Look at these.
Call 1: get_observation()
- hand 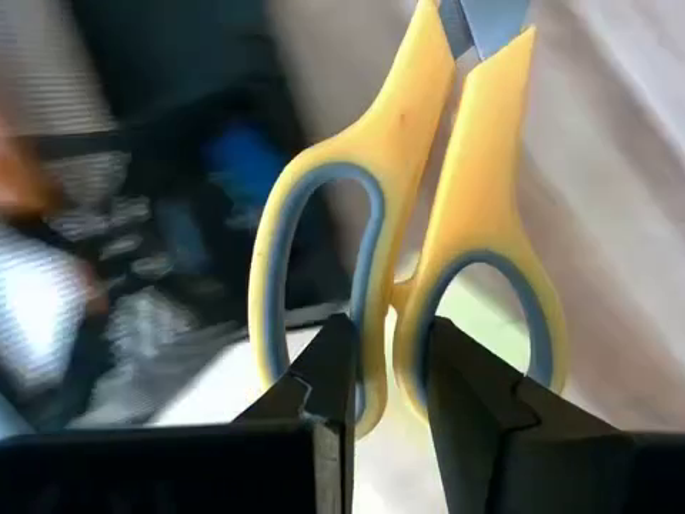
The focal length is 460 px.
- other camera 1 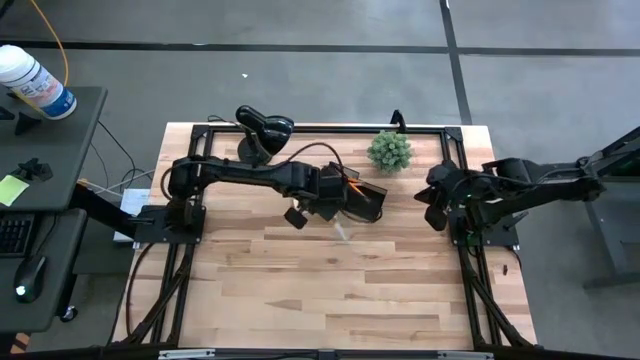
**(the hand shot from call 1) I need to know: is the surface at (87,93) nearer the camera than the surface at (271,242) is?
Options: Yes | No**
No

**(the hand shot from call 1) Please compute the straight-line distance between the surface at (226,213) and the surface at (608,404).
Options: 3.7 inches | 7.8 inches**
7.8 inches

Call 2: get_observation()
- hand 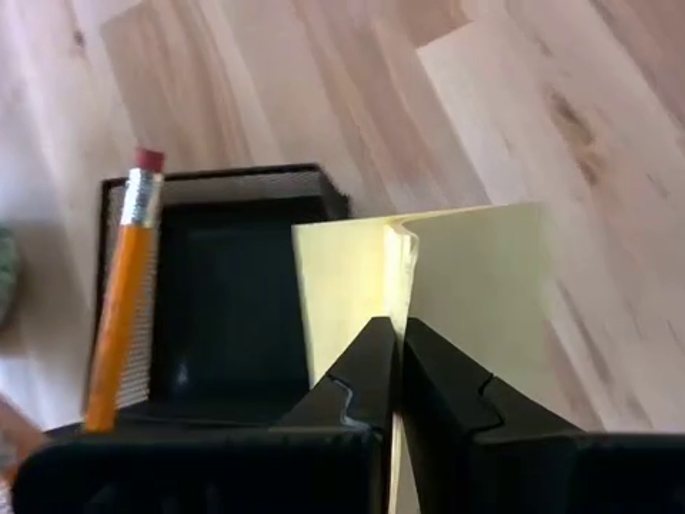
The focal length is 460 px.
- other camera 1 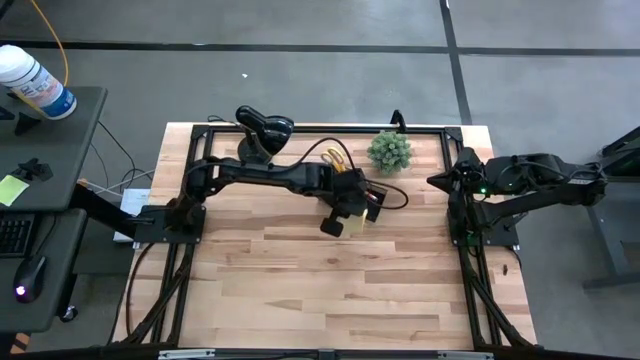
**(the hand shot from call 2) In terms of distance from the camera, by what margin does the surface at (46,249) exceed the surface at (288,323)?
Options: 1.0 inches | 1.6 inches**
1.6 inches

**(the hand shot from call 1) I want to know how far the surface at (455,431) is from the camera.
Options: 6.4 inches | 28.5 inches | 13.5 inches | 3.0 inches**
3.0 inches

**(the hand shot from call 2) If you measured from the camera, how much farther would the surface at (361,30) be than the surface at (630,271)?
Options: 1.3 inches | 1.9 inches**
1.9 inches

